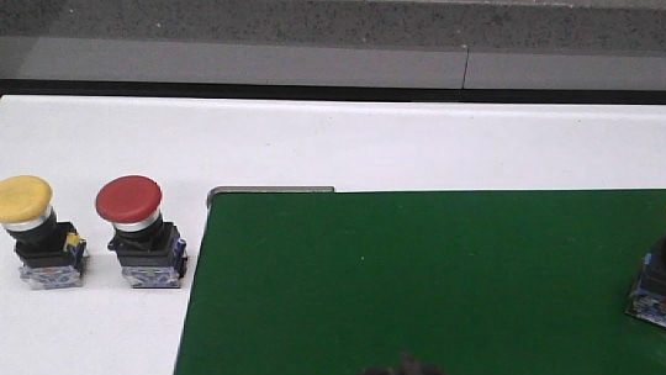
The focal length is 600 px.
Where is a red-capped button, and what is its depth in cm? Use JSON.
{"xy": [130, 199], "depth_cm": 36.5}
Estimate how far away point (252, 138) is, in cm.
51.5
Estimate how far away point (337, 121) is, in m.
0.53
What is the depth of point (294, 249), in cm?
35.2
